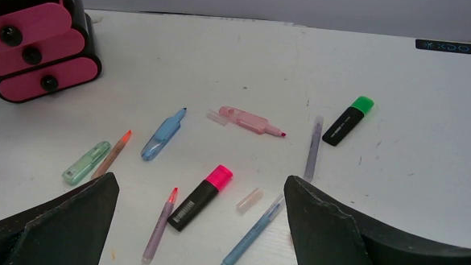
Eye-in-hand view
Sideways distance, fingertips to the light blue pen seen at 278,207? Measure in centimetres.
I'd say 8.8 cm to the right.
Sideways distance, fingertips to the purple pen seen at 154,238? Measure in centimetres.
I'd say 6.7 cm to the left.
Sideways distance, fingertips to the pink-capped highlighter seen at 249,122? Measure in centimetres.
I'd say 6.1 cm to the right.
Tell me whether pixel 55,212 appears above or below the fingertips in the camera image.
Pixel 55,212 appears below the fingertips in the camera image.
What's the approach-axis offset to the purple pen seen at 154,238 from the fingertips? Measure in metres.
Around 0.076 m to go.
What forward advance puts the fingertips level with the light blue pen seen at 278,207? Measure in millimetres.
112 mm along the approach axis.
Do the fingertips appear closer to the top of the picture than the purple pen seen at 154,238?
Yep.
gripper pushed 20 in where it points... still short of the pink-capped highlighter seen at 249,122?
Nope
